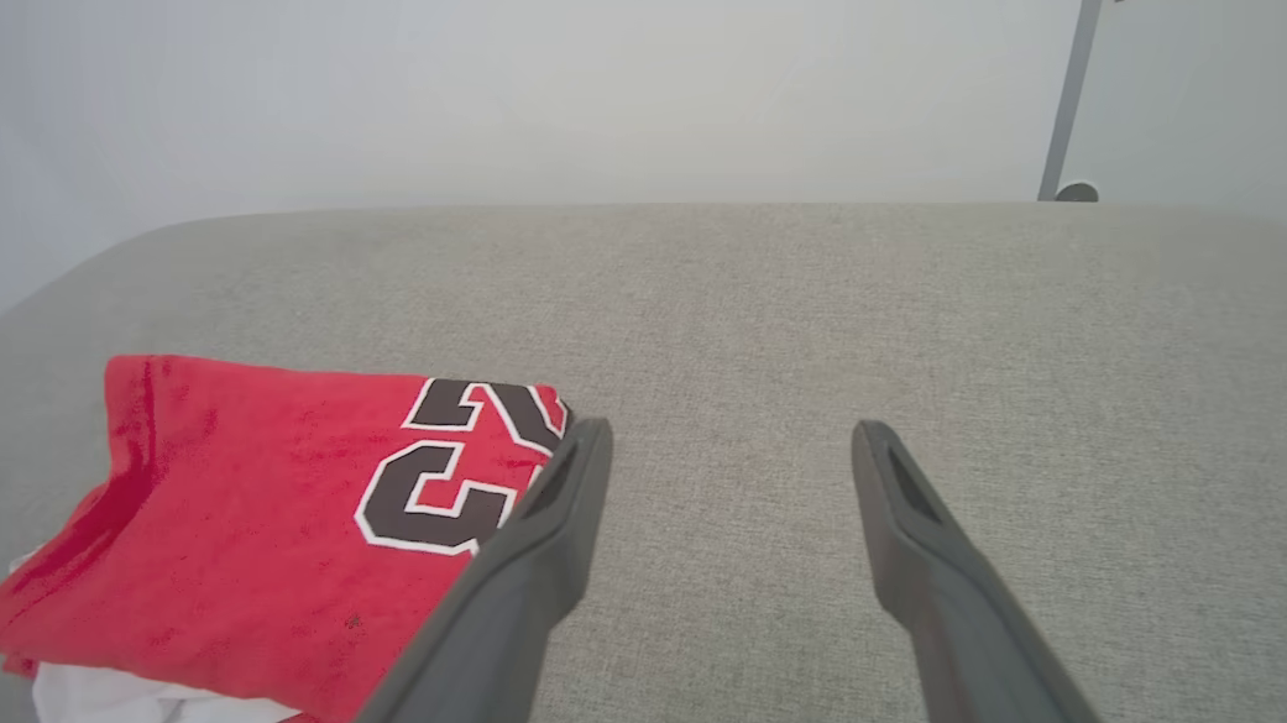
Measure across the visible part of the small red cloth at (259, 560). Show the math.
Actual size ~ 12.6 cm
Opposite edges: (233, 696), (297, 372)
Size in the image = sqrt((297 - 233)**2 + (696 - 372)**2) = 330 px
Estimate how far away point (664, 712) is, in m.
0.198
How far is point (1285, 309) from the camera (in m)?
0.309
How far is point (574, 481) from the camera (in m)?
0.089
